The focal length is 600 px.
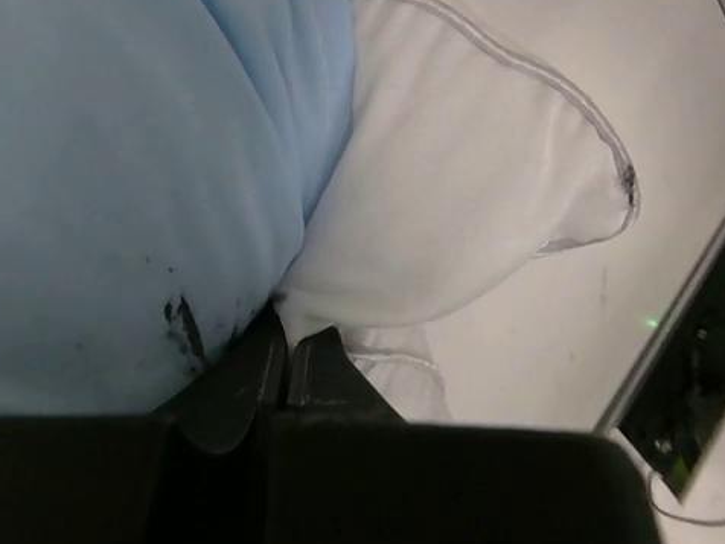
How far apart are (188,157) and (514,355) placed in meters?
0.315

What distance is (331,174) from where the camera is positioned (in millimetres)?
142

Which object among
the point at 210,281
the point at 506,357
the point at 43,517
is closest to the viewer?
the point at 43,517

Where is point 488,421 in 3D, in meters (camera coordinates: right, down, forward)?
(0.080, 0.095, 0.391)

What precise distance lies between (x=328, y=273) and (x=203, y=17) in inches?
2.47

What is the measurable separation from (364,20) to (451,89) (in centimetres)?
2.7

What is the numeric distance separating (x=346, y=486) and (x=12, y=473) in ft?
0.060

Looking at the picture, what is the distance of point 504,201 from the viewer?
0.486 feet

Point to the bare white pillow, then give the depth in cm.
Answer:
[469,188], 14.5 cm

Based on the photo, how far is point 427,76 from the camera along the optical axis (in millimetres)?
145

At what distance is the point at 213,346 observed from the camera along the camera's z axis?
0.121 meters

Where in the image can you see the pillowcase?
[58, 112]

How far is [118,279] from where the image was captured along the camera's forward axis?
0.373 feet

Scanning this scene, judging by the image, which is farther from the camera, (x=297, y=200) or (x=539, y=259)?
(x=539, y=259)

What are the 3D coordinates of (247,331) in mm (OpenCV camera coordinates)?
(-24, 12, 124)

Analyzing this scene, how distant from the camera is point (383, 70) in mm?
143

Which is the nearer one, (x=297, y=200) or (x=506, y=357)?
(x=297, y=200)

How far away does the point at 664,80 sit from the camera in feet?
1.435

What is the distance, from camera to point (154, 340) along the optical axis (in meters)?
0.116
